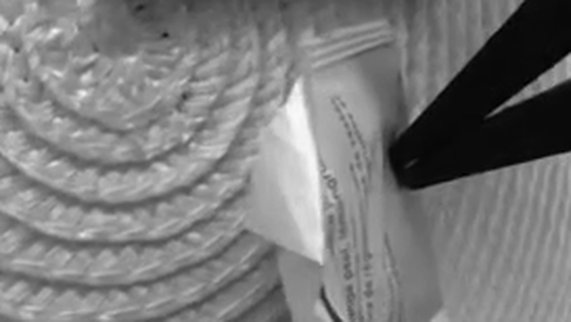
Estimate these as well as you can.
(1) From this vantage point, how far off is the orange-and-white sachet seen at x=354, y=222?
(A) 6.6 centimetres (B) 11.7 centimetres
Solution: B
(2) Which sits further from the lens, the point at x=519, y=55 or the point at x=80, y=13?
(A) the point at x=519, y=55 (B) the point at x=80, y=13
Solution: A
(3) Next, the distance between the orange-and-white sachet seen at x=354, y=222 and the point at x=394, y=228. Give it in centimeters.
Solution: 1.3 centimetres.
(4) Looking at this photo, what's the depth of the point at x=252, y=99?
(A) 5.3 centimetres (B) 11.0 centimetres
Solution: B
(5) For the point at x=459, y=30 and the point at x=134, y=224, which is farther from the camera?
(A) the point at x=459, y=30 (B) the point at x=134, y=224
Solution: A
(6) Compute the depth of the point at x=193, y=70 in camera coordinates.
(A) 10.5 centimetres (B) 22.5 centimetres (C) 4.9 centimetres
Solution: A
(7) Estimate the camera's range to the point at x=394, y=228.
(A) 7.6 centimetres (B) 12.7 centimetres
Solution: B
